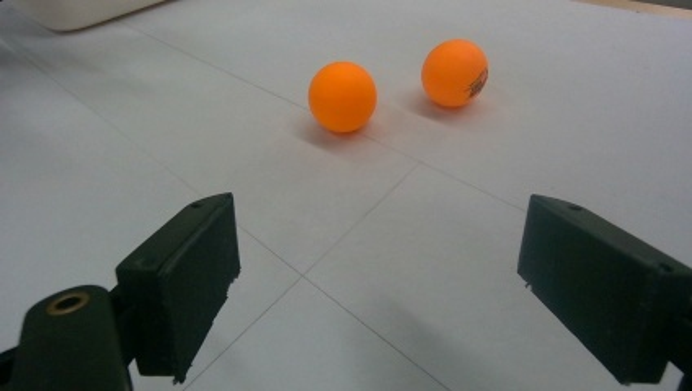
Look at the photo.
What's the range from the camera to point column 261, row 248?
Its depth is about 163 millimetres.

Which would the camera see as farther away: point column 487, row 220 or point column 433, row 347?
I'd go with point column 487, row 220.

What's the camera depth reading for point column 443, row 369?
Roughly 124 millimetres from the viewpoint.

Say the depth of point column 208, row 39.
About 325 millimetres.

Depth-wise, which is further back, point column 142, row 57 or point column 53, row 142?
Point column 142, row 57.

